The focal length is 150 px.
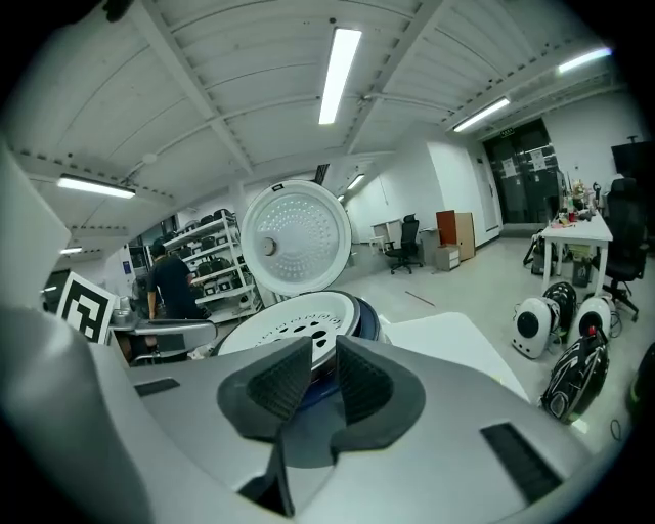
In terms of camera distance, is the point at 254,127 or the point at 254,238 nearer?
the point at 254,238

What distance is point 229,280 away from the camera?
8.401ft

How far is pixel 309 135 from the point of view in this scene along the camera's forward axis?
7.519 ft

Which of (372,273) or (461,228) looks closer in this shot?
(461,228)

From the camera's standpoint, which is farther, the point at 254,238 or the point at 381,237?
the point at 381,237

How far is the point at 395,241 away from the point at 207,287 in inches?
162.81

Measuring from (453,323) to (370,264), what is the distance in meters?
3.127

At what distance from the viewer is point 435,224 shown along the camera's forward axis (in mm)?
2688

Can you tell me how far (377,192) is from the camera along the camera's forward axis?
13.877 ft

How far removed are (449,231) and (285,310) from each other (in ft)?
10.363

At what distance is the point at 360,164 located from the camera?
3909mm

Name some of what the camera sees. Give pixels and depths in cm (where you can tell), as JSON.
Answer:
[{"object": "round lid", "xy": [298, 241], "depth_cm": 35.4}, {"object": "perforated white steamer tray", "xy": [292, 326]}]

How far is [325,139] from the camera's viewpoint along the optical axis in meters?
2.528

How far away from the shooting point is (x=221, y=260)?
249.5cm

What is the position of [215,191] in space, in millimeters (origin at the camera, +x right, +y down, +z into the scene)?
(-2299, -1398, 2687)

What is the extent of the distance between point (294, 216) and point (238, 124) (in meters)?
2.361

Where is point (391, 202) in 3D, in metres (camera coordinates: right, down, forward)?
(1.756, -1.507, 3.799)

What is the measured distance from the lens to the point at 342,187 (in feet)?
15.914
